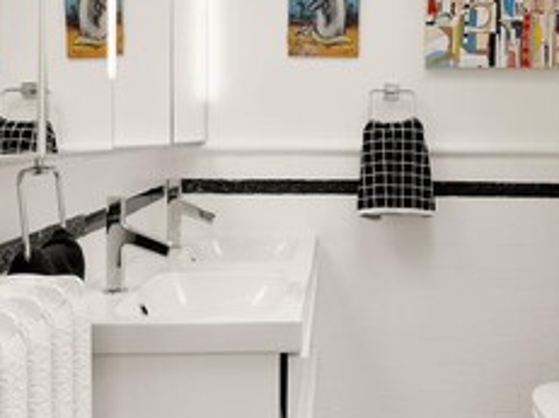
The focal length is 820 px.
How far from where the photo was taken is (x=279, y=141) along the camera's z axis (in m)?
2.94

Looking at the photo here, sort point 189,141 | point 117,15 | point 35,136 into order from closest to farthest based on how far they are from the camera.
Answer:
point 35,136 < point 117,15 < point 189,141

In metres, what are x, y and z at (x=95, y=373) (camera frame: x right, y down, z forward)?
(-0.32, 0.28, 1.50)

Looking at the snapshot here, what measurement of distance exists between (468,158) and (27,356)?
2027 mm

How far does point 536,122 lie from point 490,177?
10.1 inches

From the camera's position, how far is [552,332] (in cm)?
287

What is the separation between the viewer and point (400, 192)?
2749 millimetres

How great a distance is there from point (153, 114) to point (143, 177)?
49 centimetres

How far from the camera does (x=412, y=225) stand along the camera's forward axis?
290 centimetres

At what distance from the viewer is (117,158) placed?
2332mm

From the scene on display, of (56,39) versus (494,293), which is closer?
(56,39)

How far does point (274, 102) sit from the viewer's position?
2932 millimetres

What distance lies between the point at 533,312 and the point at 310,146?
3.23 ft

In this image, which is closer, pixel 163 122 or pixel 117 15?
pixel 117 15

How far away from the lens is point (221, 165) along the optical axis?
296 cm

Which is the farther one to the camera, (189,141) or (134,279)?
(189,141)

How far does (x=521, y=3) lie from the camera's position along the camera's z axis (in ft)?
9.01

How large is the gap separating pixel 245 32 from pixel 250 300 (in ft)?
3.88

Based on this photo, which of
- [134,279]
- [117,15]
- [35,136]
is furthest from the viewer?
[134,279]

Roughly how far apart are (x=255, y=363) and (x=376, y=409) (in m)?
1.60

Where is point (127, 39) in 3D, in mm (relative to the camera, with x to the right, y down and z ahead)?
(-356, -403, 1928)

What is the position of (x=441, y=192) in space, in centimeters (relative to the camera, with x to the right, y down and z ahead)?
(58, -6, 287)

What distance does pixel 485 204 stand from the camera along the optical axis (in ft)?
9.40
